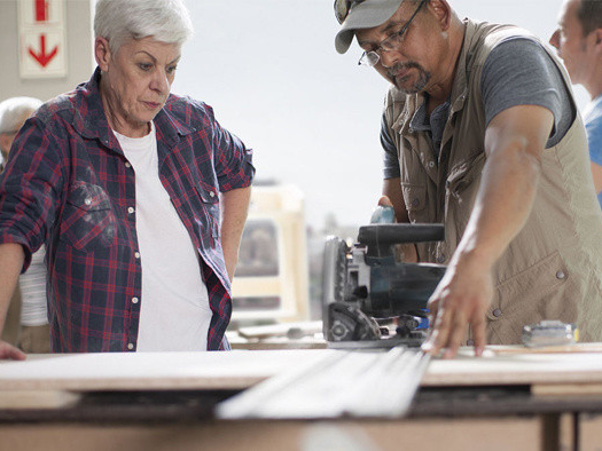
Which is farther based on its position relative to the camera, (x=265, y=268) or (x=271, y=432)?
(x=265, y=268)

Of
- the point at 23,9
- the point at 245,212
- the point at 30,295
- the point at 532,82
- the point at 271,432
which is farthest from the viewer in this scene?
the point at 23,9

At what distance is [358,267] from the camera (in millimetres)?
1494

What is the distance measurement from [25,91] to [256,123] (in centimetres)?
116

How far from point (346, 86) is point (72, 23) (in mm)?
1389

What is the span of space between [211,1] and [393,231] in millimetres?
2603

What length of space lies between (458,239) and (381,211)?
21cm

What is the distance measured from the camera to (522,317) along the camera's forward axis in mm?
1669

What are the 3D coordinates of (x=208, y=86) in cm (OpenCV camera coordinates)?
(-50, -75, 386)

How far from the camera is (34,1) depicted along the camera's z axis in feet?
11.1

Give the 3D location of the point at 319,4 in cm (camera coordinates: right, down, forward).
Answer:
(10, -114, 368)

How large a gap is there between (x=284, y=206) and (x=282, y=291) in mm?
453

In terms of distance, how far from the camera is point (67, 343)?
1.78m

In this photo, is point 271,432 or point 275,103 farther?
point 275,103

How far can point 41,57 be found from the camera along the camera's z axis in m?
3.42

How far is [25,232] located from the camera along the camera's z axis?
154 centimetres

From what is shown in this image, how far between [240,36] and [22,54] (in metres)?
1.07

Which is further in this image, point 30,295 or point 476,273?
point 30,295

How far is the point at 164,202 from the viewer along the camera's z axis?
1.81 metres

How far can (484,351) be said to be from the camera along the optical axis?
1350 millimetres

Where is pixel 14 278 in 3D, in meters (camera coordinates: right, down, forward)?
(-0.59, 0.11, 1.51)

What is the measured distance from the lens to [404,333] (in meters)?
1.52

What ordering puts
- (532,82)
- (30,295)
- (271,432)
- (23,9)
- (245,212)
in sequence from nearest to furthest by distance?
(271,432)
(532,82)
(245,212)
(30,295)
(23,9)
